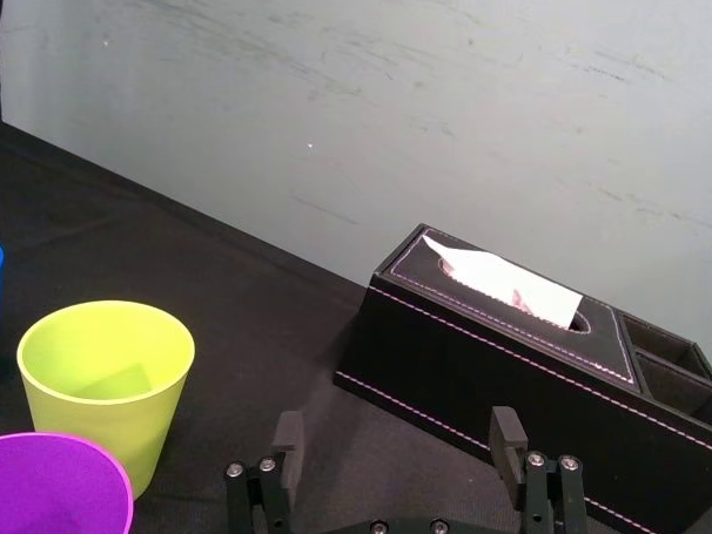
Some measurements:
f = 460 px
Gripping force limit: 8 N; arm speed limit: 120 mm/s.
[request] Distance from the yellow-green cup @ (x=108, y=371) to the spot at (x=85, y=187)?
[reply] 326 mm
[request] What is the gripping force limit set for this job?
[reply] 8 N
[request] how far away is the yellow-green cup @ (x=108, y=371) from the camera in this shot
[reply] 222 mm
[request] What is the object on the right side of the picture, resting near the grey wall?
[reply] It is a black tissue box with light-coloured stitching and side compartments.
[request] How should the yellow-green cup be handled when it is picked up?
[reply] It should be gripped gently by its sides so that it is neither squeezed out of shape nor tipped over.
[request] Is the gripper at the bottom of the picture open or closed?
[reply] Open
